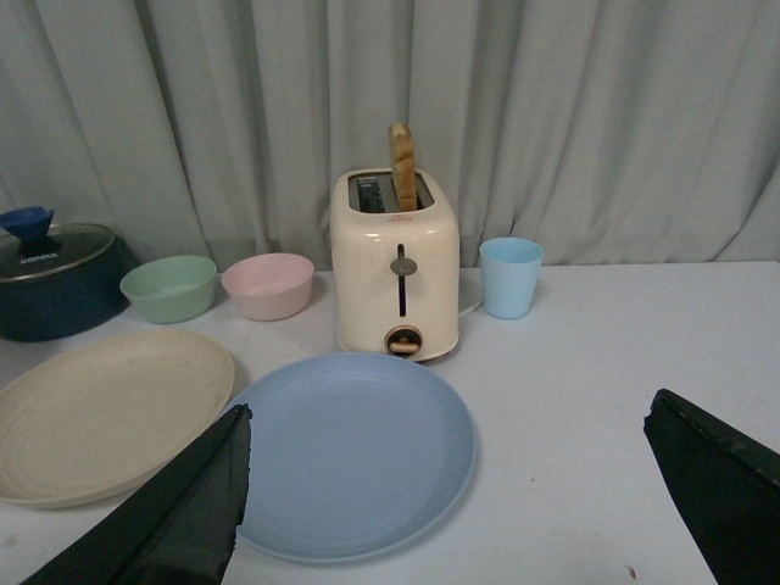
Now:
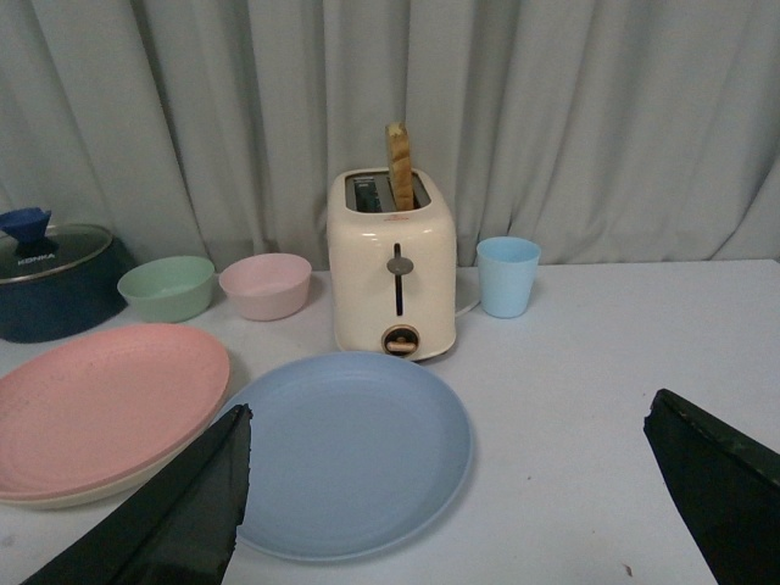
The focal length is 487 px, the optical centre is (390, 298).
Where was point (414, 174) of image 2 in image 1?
[418, 175]
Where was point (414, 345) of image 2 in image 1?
[417, 346]
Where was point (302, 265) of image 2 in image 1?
[305, 265]
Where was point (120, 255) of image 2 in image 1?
[122, 254]
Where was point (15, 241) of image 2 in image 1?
[17, 241]
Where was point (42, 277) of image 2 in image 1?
[44, 276]
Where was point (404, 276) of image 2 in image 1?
[407, 276]
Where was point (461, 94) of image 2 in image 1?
[464, 94]
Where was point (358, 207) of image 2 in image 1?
[362, 208]
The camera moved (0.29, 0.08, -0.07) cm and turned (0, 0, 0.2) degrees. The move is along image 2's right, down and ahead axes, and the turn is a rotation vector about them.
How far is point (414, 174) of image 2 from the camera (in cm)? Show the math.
Match in image 1: (418, 175)
Lens distortion: small
Without the rotation = (418, 175) rotated by (0, 0, -0.2) degrees = (418, 175)
Disparity in x = 418 - 414 = 4 px, too small to triangulate
Depth ~ 60.4 cm
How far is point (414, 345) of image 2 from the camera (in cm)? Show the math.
Match in image 1: (417, 346)
Lens distortion: small
Without the rotation = (417, 346) rotated by (0, 0, -0.2) degrees = (417, 346)
Disparity in x = 417 - 414 = 3 px, too small to triangulate
Depth ~ 50.4 cm
